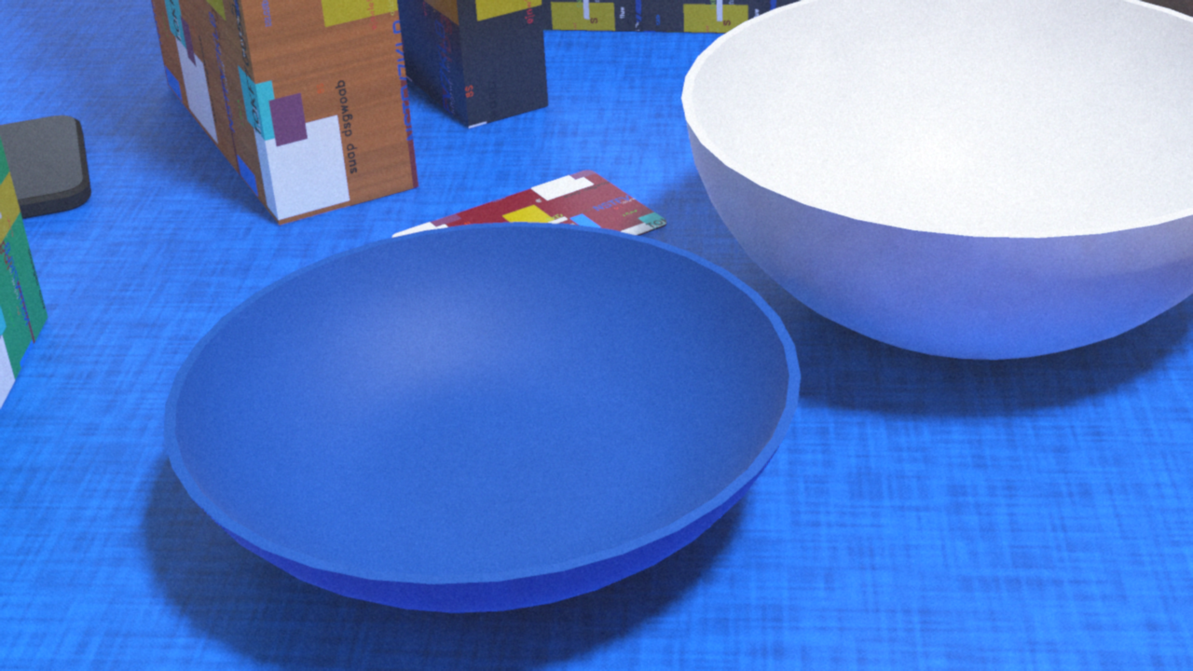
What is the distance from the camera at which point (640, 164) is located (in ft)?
2.119

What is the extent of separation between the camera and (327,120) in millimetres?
606

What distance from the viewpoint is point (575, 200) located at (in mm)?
622

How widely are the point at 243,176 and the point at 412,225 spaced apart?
0.079m

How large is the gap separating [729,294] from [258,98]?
19.9 cm

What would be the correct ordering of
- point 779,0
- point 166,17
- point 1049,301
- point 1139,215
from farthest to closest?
point 779,0 → point 166,17 → point 1139,215 → point 1049,301

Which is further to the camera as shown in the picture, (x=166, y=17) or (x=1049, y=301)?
(x=166, y=17)

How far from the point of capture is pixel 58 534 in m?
0.471

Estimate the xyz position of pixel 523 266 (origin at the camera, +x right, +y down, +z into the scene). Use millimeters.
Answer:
(-23, -22, 525)

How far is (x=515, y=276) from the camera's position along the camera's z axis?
52.5cm

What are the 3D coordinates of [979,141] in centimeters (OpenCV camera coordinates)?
(13.7, -7.0, 60.2)

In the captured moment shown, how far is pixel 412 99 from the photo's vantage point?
2.319 ft

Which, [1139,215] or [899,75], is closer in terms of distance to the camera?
[1139,215]

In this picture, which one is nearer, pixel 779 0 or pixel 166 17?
pixel 166 17

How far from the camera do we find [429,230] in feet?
1.721

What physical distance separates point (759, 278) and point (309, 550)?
0.199m

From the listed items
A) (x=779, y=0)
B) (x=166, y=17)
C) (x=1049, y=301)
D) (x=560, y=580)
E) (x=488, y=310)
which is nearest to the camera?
(x=560, y=580)

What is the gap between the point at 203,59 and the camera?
65.0 centimetres

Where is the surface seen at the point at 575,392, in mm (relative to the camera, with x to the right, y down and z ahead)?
(-6, 17, 509)

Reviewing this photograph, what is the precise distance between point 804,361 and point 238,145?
245 mm

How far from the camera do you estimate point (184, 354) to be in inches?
21.53

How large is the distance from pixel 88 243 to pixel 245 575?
210mm

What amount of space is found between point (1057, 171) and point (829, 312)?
13.7 centimetres
